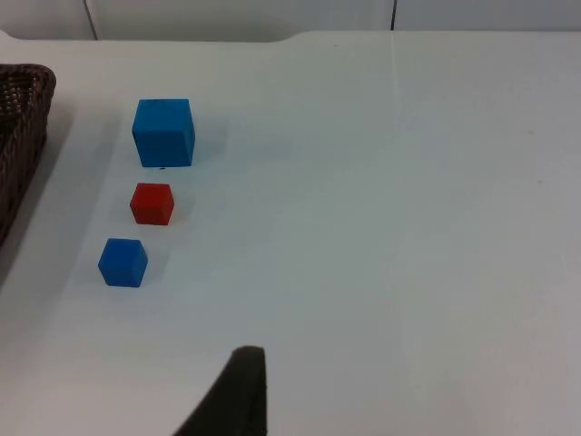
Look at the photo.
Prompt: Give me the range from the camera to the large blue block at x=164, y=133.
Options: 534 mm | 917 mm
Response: 534 mm

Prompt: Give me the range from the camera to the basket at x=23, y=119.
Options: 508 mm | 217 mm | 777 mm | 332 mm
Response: 508 mm

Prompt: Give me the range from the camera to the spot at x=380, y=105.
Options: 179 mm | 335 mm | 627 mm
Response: 627 mm

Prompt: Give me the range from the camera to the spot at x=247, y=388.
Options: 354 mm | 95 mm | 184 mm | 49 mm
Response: 95 mm

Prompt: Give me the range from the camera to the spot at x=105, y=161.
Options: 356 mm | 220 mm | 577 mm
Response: 577 mm

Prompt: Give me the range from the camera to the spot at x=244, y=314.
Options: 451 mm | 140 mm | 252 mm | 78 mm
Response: 451 mm

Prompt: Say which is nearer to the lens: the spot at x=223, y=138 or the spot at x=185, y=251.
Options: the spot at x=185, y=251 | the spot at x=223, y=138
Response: the spot at x=185, y=251

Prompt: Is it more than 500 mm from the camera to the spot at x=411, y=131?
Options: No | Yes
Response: Yes

